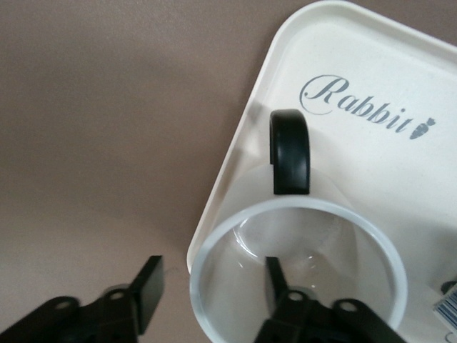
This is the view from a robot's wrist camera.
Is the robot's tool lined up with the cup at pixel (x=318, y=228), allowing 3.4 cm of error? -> No
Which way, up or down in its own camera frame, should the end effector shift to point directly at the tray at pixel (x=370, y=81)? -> up
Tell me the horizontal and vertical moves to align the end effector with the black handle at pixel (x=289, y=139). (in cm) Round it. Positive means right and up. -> +3, +8
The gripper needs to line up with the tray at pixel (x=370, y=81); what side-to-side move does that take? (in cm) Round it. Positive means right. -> +10
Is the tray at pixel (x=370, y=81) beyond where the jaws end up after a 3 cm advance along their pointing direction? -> No
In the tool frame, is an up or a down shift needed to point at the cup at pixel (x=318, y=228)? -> up
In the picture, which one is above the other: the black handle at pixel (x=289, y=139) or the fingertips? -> The black handle at pixel (x=289, y=139)
